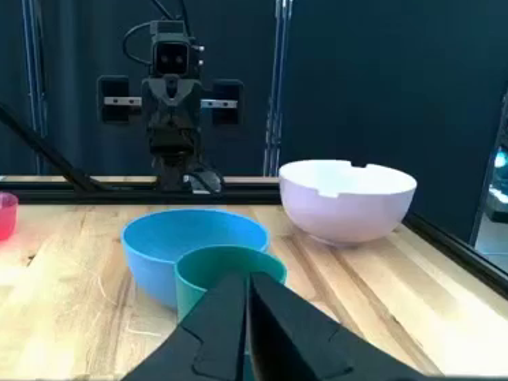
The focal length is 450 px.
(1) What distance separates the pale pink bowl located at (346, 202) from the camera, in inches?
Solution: 21.0in
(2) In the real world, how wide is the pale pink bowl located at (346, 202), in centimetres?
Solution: 15.5cm
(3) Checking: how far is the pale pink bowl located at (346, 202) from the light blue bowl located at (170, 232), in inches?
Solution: 8.5in
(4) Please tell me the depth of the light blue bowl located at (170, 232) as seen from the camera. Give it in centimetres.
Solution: 48.6cm
